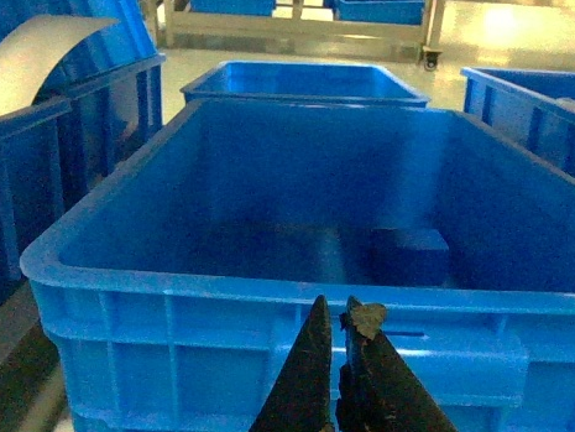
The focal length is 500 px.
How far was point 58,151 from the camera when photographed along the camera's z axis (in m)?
0.548

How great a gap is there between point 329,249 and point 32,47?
0.395m

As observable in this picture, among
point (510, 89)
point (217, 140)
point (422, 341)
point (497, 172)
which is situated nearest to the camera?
point (422, 341)

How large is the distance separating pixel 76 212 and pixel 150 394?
0.341ft

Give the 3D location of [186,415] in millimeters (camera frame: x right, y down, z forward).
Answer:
(-46, 91, 231)

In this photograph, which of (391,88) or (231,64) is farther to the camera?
(231,64)

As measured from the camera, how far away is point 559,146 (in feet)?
2.081

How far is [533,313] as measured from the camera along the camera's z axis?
0.637ft

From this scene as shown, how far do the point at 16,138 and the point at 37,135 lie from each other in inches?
1.67

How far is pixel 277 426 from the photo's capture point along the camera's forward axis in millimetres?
67

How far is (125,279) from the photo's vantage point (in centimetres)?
19.9

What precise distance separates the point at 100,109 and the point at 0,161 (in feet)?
0.923

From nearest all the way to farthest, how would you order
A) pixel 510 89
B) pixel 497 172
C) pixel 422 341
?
pixel 422 341, pixel 497 172, pixel 510 89

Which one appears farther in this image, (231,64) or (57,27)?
(231,64)

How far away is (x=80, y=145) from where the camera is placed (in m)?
0.628

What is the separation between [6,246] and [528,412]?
0.452 meters

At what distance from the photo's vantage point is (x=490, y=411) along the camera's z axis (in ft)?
0.747

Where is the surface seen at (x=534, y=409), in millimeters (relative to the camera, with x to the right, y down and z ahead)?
(114, 89, 228)

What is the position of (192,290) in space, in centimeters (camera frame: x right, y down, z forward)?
(-3.6, 2.8, 19.3)

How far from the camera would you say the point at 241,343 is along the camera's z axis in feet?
0.673

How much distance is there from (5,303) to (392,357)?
441mm

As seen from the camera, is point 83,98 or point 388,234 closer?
point 388,234

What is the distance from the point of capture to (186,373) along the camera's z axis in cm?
21.8
